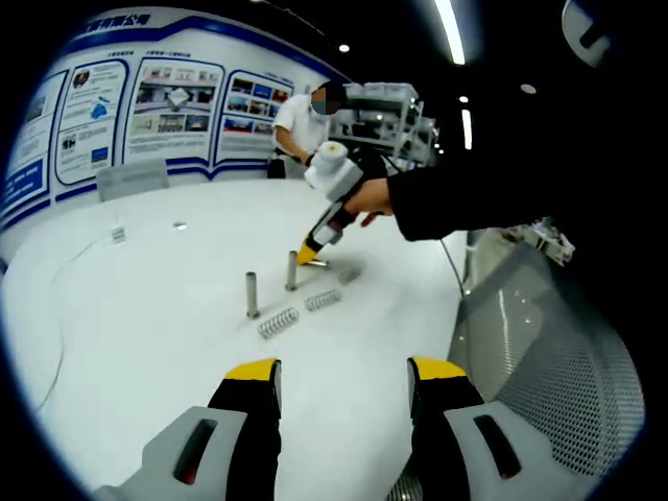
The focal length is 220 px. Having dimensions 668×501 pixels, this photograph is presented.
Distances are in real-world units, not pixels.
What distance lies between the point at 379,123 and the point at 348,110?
1.717ft

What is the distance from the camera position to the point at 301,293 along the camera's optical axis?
0.307 metres

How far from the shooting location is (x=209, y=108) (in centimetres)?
150.2

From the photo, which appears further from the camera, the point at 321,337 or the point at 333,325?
the point at 333,325

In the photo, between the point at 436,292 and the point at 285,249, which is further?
the point at 285,249

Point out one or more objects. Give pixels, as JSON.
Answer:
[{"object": "broad white worktable", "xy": [135, 271]}]

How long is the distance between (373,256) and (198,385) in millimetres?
404

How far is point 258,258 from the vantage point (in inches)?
14.66

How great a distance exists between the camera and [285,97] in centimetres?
214.1

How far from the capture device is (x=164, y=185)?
2.715 ft

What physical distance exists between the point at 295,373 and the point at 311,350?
36mm

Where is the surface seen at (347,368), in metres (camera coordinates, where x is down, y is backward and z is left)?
(0.114, -0.205, -0.007)

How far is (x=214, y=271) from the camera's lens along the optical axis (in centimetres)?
30.6

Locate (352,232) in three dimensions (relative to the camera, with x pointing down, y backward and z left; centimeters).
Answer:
(-6.8, -60.0, -3.3)

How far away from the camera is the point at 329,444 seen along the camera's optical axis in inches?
5.04

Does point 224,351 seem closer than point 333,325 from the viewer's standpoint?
Yes

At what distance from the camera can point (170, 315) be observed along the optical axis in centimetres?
20.2

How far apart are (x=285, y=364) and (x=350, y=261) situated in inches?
10.52
